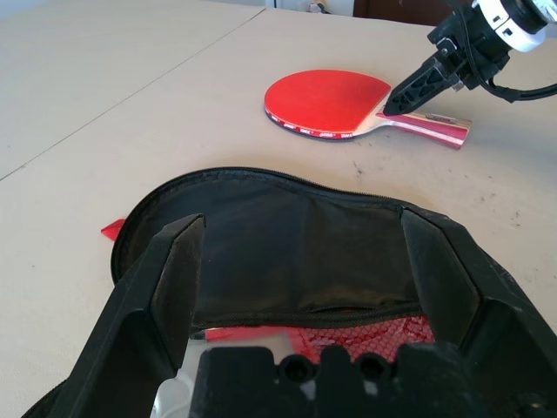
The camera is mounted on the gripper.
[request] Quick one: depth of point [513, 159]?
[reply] about 35.5 cm
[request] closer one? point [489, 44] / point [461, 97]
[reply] point [489, 44]
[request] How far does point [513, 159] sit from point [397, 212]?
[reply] about 16.6 cm
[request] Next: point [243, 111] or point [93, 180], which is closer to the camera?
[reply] point [93, 180]
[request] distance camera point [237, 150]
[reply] about 37.5 cm
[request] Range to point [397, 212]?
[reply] about 29.1 cm
